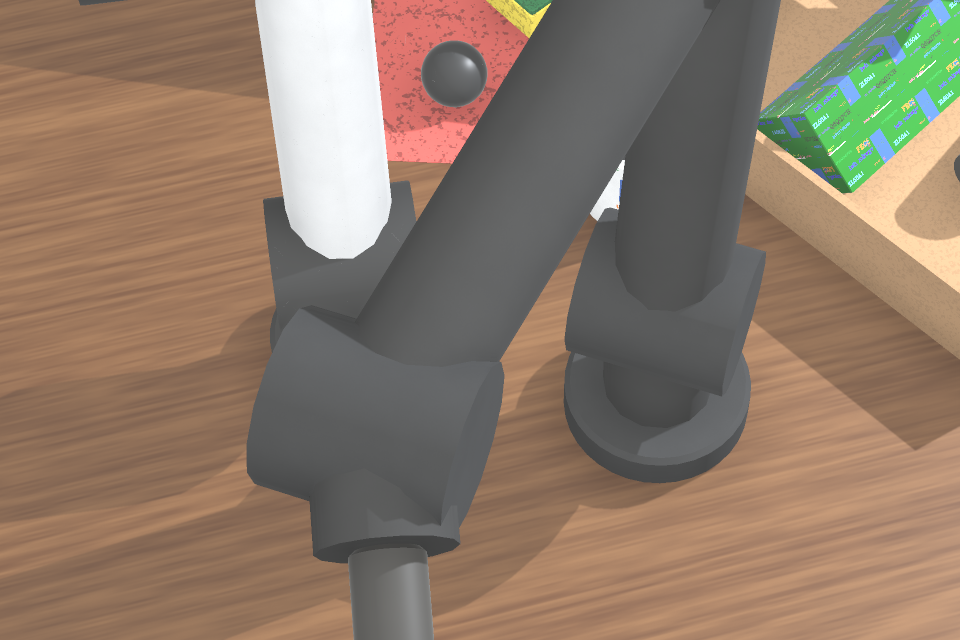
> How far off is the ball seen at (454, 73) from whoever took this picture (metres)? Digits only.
1.80
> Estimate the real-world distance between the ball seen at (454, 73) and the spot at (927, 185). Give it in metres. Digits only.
0.38
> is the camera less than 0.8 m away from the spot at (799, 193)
no
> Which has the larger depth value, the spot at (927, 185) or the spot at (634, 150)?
spot at (927, 185)
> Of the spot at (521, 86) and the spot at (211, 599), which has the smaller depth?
spot at (521, 86)
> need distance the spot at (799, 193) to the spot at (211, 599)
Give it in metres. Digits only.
0.53
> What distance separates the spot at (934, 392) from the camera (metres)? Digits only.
1.70
